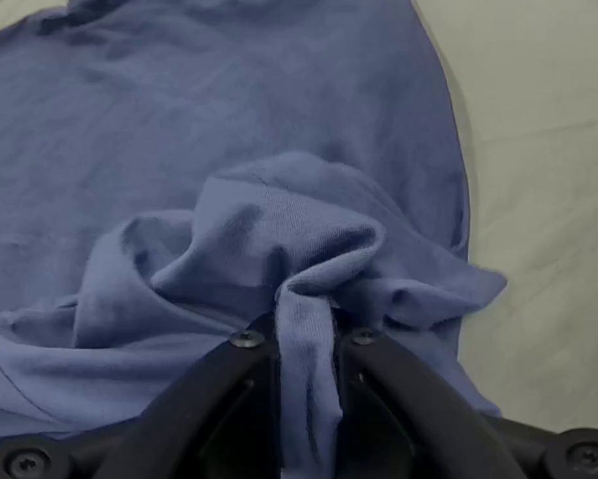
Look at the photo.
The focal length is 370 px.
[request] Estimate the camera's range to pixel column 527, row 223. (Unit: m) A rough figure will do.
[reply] 0.14 meters
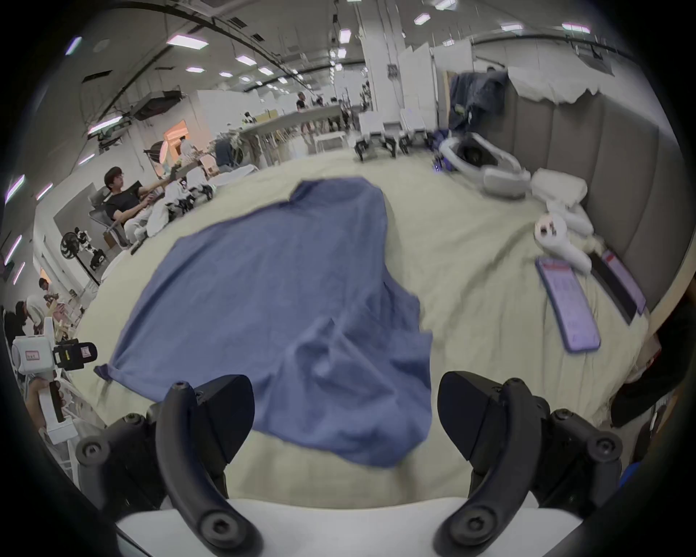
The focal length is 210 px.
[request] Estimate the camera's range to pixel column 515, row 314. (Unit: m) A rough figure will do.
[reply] 0.20 meters
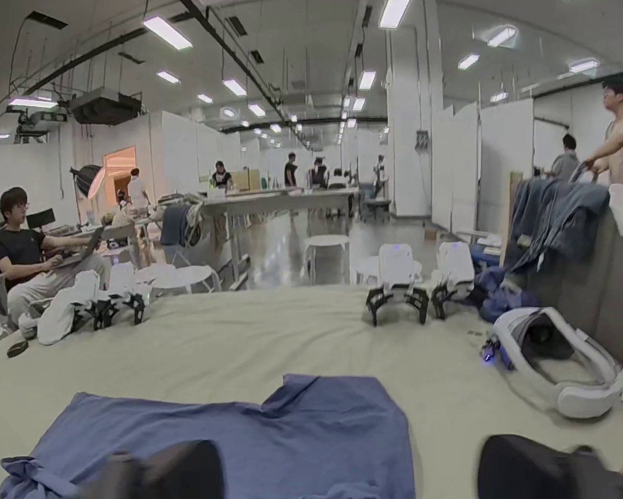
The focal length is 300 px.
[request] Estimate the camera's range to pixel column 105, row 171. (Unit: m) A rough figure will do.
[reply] 6.41 meters
